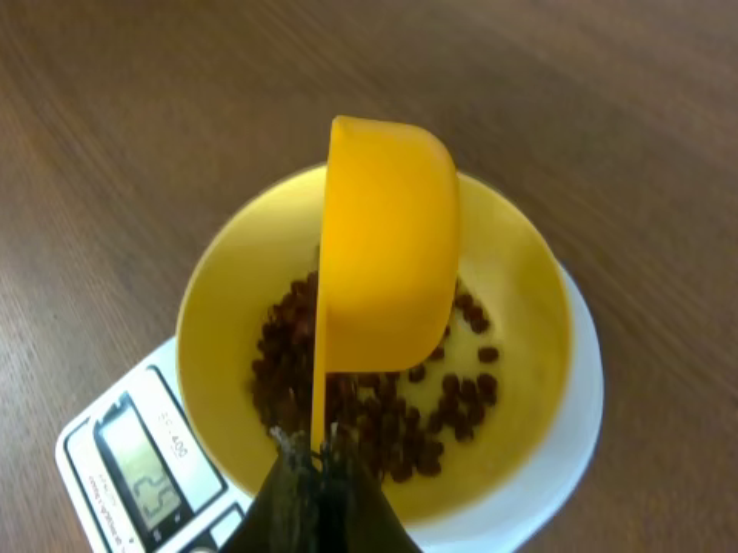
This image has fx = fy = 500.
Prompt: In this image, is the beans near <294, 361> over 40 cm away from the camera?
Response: no

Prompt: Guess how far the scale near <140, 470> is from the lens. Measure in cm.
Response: approx. 20 cm

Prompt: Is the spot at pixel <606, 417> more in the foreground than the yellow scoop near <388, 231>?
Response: no

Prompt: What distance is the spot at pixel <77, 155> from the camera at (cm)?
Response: approx. 32 cm

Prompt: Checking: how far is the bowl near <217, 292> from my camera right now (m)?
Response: approx. 0.17 m

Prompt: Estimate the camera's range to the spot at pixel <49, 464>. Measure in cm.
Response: approx. 23 cm

